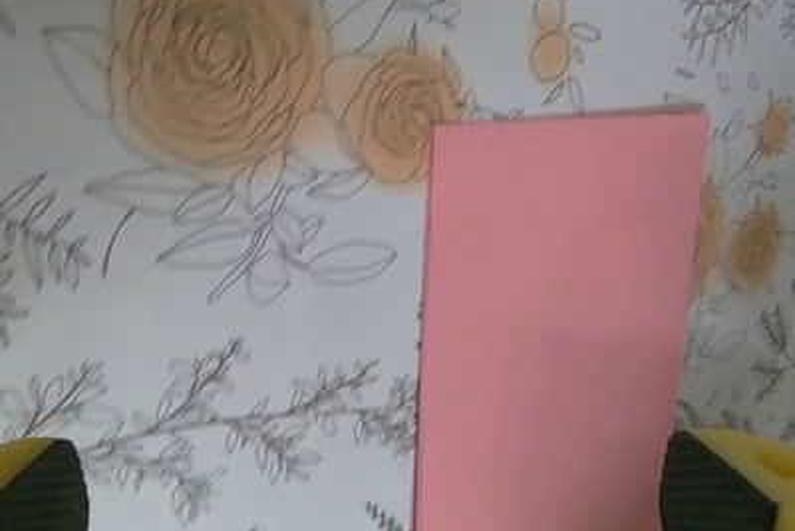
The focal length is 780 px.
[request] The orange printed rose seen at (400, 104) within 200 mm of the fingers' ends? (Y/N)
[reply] Y
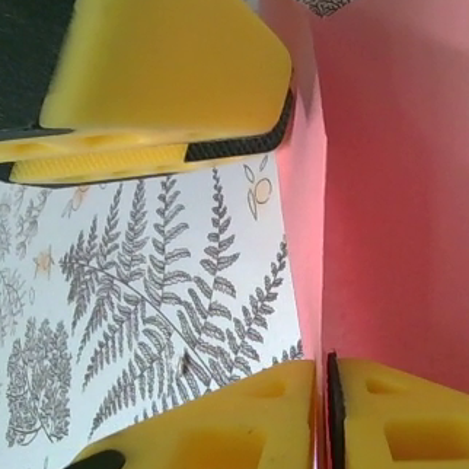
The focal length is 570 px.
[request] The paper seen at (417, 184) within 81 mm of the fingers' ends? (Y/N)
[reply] Y
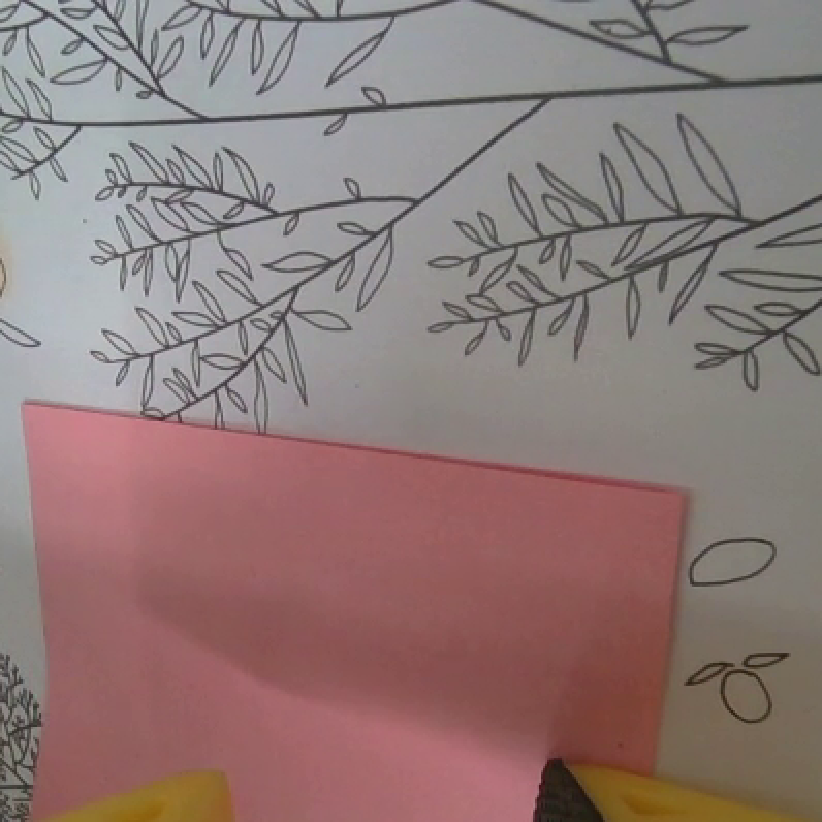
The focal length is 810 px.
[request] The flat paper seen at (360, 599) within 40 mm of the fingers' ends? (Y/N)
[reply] Y
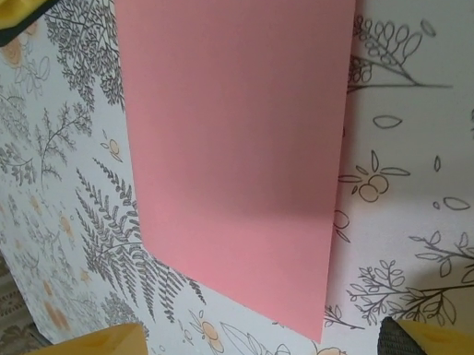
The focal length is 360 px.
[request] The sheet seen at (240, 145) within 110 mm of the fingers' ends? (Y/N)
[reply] Y
